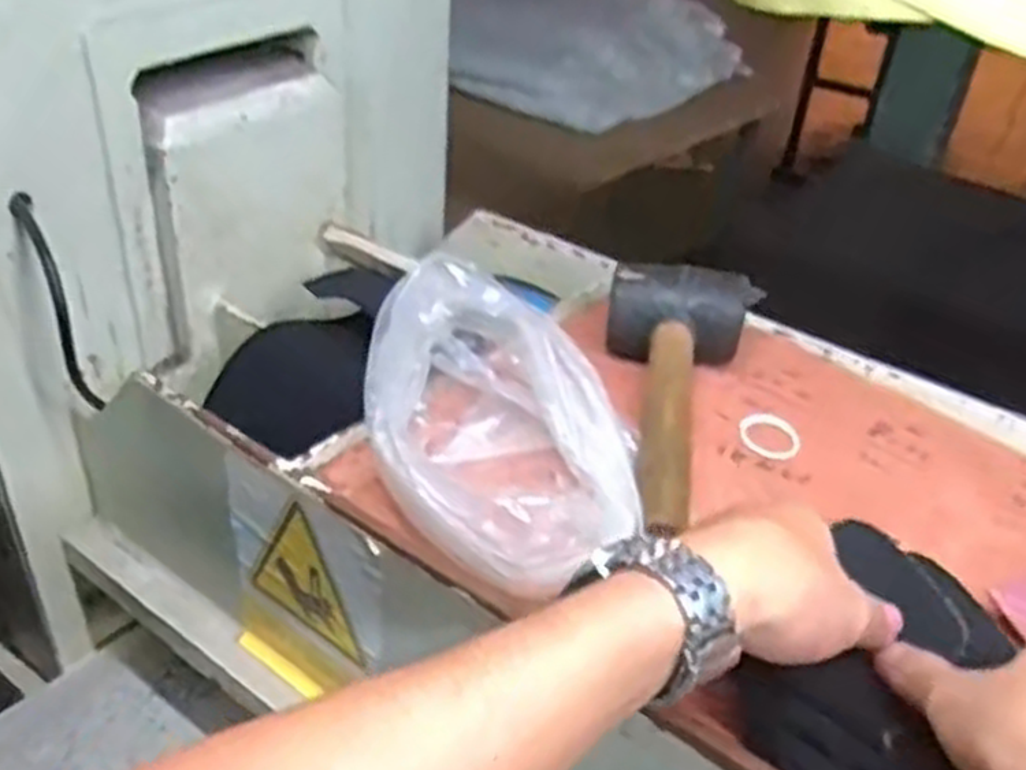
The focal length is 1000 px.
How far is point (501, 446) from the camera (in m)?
0.498
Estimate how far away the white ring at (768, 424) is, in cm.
60.2
